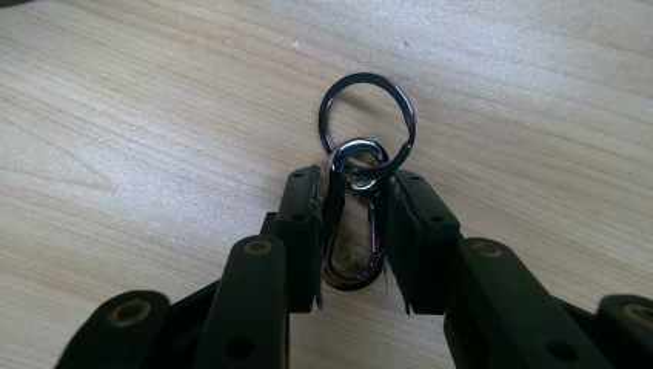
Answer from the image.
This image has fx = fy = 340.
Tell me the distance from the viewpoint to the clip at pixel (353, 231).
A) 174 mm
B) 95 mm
B
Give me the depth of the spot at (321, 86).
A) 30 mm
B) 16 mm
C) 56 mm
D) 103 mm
D
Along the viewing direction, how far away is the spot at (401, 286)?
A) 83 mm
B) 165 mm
A
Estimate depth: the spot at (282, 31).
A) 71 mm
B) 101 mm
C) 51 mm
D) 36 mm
B
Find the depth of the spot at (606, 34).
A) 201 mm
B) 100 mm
B
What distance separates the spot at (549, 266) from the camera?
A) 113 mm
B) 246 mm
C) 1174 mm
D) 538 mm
A
